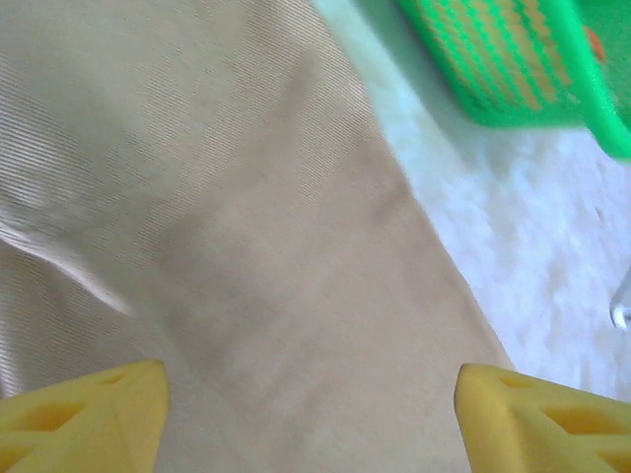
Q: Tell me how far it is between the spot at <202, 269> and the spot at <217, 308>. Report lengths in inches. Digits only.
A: 0.8
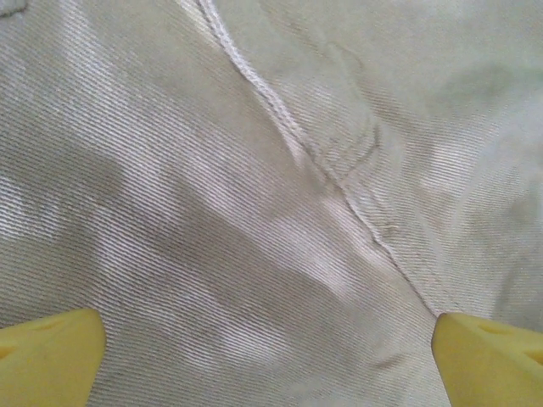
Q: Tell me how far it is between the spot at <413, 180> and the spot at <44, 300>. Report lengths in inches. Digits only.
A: 6.2
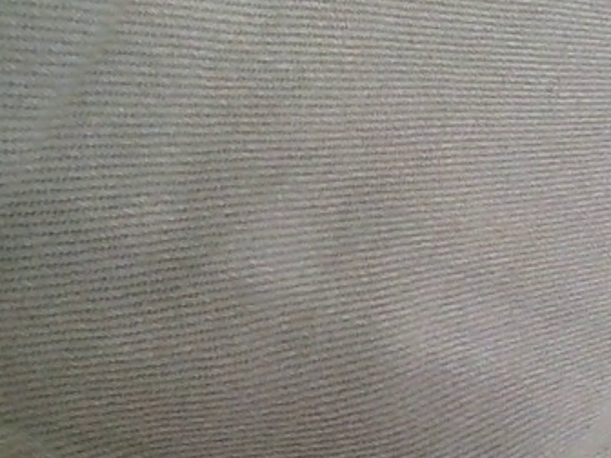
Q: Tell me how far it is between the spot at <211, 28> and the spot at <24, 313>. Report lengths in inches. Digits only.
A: 1.9
